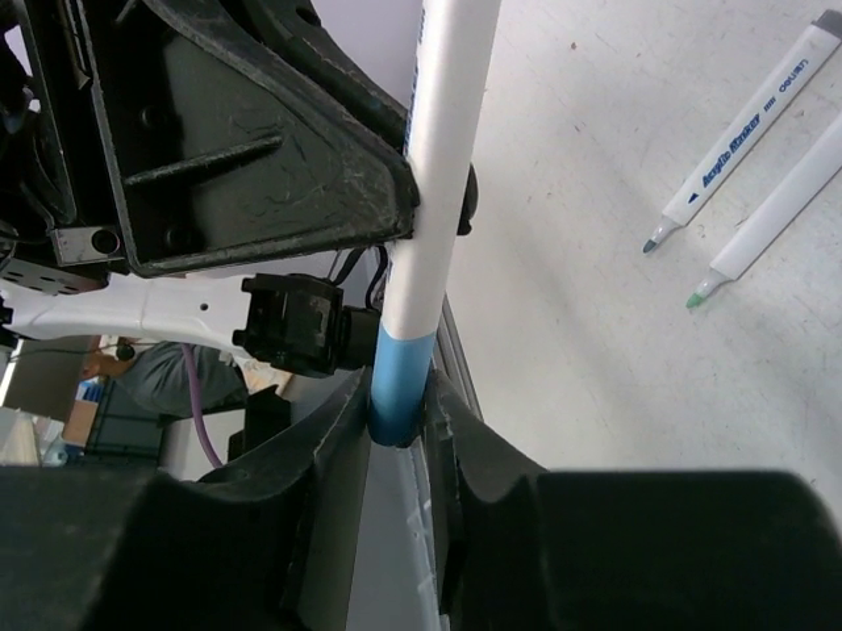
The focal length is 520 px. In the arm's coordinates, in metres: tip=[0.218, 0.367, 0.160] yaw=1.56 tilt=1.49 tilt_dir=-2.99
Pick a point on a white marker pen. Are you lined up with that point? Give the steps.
White marker pen: at (820, 164)
Spot straight below the gripper: (717, 446)
Offset right in the image ≈ 0.075 m
Offset up in the image ≈ 0.084 m
Image right, in the arm's axes = (cos(yaw), sin(yaw)) = (cos(1.56), sin(1.56)) = (0.011, 1.000)
Image up, in the arm's axes = (-sin(yaw), cos(yaw)) = (-1.000, 0.011)
Move = offset right × image right + offset up × image up = 0.075 × (0.011, 1.000) + 0.084 × (-1.000, 0.011) = (-0.083, 0.076) m
Goal = tip + move = (0.218, 0.367) + (-0.083, 0.076) = (0.135, 0.443) m
Distance to move = √((-0.083)² + 0.076²) = 0.113 m
Lined up (within 0.02 m)? 0.113 ≥ 0.02, so no
